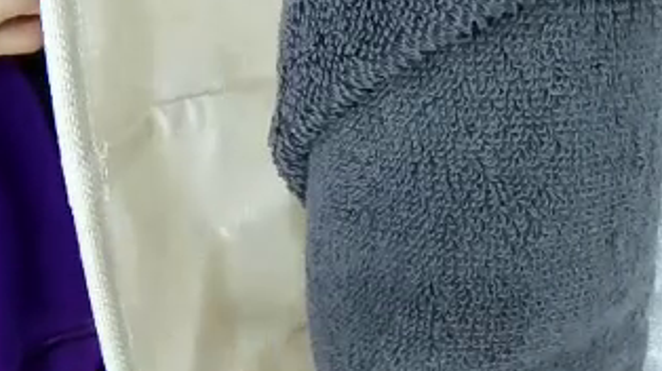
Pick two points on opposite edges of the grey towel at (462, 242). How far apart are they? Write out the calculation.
True span ≈ 7.2 cm
Opposite edges: (309, 228), (651, 260)
Apparent span = √((651 − 309)² + (260 − 228)²) = 343 px
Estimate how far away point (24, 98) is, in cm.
41.1
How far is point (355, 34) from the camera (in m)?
0.131
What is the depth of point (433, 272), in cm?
14.4
